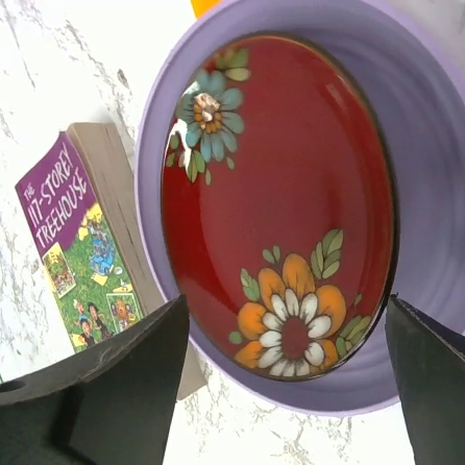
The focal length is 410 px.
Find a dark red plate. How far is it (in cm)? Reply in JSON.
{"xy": [278, 219], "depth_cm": 18.2}
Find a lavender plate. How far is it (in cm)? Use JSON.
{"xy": [447, 214], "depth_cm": 16.9}
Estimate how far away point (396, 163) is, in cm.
17.7
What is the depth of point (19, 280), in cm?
43.5
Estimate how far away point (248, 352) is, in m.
0.206
